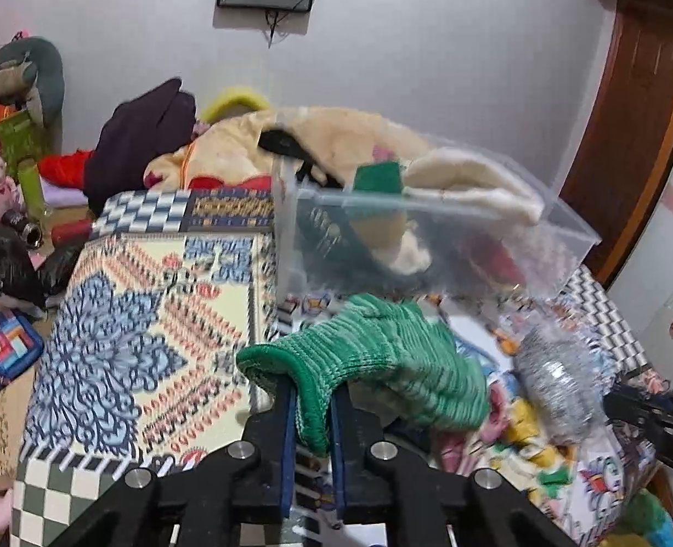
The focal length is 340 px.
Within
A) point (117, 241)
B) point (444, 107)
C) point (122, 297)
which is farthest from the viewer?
point (444, 107)

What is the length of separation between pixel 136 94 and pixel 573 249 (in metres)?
1.663

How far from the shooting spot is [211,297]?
0.195 m

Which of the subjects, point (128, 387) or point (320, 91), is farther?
point (320, 91)

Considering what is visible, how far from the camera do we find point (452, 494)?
6.1 centimetres

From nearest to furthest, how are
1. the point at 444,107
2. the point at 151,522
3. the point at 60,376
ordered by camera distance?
the point at 151,522, the point at 60,376, the point at 444,107

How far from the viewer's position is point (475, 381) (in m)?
0.126

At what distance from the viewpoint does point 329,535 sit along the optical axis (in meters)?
0.106

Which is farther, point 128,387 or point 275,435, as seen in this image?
point 128,387

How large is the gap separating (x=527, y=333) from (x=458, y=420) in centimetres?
14.1

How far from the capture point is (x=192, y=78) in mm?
1227

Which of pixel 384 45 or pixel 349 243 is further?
pixel 384 45

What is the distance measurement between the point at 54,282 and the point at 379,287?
57.1 cm

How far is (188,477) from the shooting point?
62 millimetres

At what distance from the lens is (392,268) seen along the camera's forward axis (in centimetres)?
20.4

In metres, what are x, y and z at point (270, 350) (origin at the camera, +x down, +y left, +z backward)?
(0.025, 0.021, -0.106)

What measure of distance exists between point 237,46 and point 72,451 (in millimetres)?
1565

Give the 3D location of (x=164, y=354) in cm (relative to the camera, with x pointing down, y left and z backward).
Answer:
(4.2, 9.1, -15.8)

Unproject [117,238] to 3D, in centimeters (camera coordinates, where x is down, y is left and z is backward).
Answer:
(-3.1, 16.9, -22.2)

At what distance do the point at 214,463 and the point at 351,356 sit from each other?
0.060 metres

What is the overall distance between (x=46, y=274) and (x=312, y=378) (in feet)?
2.017

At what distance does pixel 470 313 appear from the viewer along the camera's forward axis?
227 mm

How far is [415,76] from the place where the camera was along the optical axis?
1444mm
